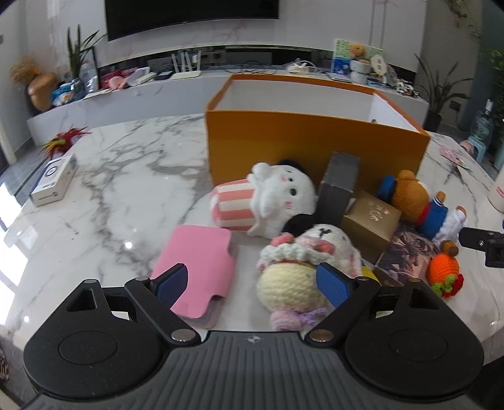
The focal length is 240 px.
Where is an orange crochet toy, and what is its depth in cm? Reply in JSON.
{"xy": [443, 267], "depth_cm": 18.8}
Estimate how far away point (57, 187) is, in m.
0.30
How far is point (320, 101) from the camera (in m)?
0.42
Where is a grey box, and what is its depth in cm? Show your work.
Pixel: (338, 185)
Endpoints: (320, 184), (353, 194)
Size in the image = sqrt((353 - 320)^2 + (194 - 184)^2) = 34 px
Physical size: about 3.4 cm
Distance from the camera = focal length * physical size / size in the image = 240 * 3.4 / 34 = 24.0 cm
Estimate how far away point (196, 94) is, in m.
1.35
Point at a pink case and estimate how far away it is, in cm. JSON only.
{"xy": [197, 265], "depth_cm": 21.8}
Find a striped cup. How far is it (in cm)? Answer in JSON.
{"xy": [233, 205], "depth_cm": 23.3}
